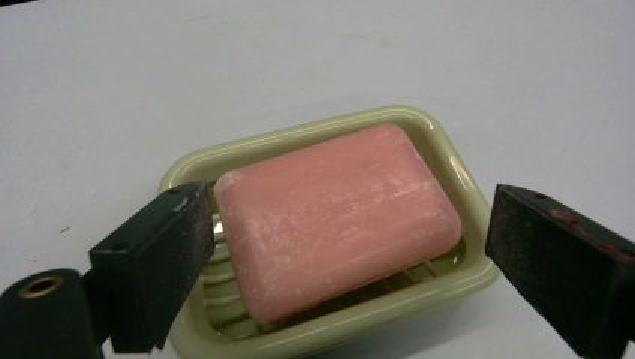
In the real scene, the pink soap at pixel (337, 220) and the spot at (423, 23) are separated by 18 centimeters, point to point.
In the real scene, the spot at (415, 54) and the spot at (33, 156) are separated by 23 centimeters, point to point.
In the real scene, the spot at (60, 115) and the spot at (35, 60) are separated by 5 centimeters, point to point.
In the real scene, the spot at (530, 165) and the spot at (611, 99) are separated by 8 centimeters, point to point.
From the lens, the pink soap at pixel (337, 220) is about 11 centimeters away.
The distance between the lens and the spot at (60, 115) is 18 centimeters.
